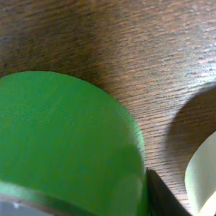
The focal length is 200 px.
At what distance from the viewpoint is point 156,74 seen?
7.7 centimetres

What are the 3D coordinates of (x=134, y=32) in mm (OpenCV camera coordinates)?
(10, -27, 70)

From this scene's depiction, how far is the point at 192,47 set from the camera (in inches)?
2.76

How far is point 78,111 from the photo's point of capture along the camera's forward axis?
67 millimetres

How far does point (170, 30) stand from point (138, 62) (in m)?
0.016

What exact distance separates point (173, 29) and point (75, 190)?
0.061 m

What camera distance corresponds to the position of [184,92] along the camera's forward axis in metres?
0.080

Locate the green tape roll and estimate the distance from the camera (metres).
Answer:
(37, 132), 0.056 metres

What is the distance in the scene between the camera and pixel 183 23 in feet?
0.218

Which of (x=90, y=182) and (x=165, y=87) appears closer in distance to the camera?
(x=90, y=182)

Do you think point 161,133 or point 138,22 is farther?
point 161,133

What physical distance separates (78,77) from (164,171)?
0.069 m

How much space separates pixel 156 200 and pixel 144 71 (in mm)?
48

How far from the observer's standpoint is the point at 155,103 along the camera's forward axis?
0.276 feet

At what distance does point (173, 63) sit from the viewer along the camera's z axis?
74 mm

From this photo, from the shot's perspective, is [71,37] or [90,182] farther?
[71,37]

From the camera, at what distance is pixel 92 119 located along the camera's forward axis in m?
0.067

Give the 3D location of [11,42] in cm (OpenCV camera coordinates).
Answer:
(-3.7, -2.5, 7.8)
